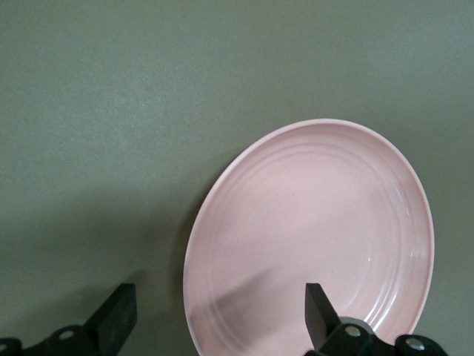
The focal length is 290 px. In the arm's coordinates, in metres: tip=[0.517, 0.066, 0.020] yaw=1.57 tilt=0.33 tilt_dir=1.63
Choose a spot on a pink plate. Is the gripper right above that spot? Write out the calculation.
Pink plate: at (321, 203)
Going straight down, the gripper lands at: (212, 275)
Gap right in the picture ≈ 0.088 m
Gap up in the picture ≈ 0.040 m
Picture right, in the arm's axes = (cos(yaw), sin(yaw)) = (cos(1.57), sin(1.57)) = (0.001, 1.000)
Picture up, in the arm's axes = (-sin(yaw), cos(yaw)) = (-1.000, 0.001)
Move = gap right × picture right + gap up × picture up = 0.088 × (0.001, 1.000) + 0.040 × (-1.000, 0.001) = (-0.040, 0.088) m
Target = tip + move = (0.517, 0.066) + (-0.040, 0.088) = (0.477, 0.154) m
Distance to move = √((-0.040)² + 0.088²) = 0.097 m
Lined up (within 0.02 m)? 0.097 ≥ 0.02, so no
